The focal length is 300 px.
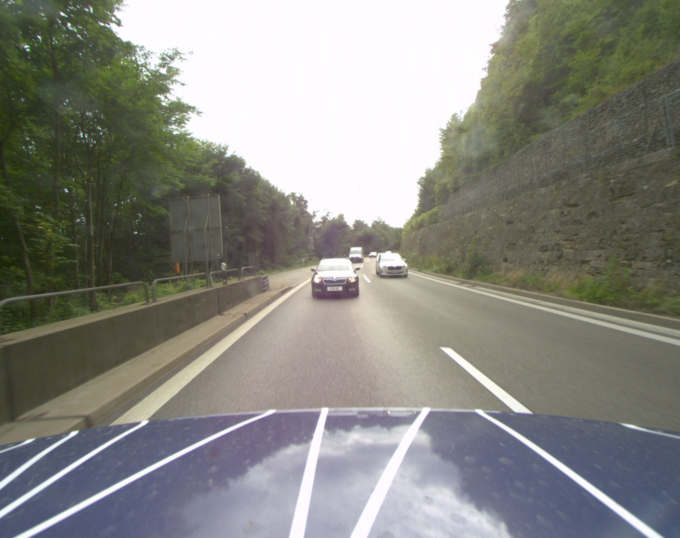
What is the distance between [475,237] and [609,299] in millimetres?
9859

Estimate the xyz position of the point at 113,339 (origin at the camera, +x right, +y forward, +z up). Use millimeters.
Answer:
(-3101, 3958, -953)

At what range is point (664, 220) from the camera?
24.1ft

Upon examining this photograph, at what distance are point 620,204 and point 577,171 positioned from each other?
3113 mm

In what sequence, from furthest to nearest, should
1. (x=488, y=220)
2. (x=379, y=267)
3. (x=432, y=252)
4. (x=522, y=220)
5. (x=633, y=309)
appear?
(x=432, y=252), (x=379, y=267), (x=488, y=220), (x=522, y=220), (x=633, y=309)

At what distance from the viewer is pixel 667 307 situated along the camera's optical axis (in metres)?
6.81

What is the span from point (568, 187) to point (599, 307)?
16.1ft

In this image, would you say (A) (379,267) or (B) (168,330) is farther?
(A) (379,267)

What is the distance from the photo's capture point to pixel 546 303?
9142mm

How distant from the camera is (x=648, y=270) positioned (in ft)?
24.6

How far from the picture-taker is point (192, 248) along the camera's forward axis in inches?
443

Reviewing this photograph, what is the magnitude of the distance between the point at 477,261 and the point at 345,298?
777 centimetres

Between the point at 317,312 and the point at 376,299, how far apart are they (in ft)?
9.45

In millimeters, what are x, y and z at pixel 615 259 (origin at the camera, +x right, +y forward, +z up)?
(6751, 7765, 249)

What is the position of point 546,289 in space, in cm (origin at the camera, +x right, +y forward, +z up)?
(667, 1016, -65)

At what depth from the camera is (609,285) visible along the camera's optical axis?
26.0ft

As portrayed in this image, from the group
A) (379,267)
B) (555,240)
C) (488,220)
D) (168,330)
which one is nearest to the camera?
(168,330)

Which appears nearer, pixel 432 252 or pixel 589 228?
pixel 589 228

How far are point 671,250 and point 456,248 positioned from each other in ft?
42.1

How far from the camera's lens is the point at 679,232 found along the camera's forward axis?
700 cm

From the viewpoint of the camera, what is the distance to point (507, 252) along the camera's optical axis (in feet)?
44.7

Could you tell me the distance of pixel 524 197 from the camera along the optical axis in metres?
13.2

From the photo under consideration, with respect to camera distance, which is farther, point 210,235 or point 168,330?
point 210,235
